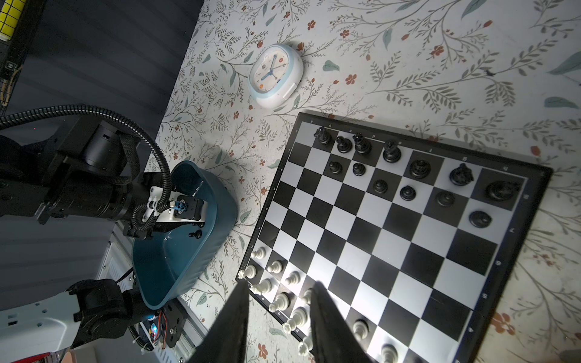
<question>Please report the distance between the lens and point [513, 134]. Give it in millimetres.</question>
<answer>about 213 millimeters</answer>
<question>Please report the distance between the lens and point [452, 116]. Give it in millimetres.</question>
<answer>about 243 millimeters</answer>
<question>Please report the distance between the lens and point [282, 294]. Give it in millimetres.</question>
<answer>about 289 millimeters</answer>
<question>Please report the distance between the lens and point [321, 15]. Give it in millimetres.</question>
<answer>about 366 millimeters</answer>
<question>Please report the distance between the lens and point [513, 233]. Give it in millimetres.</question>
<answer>about 190 millimeters</answer>
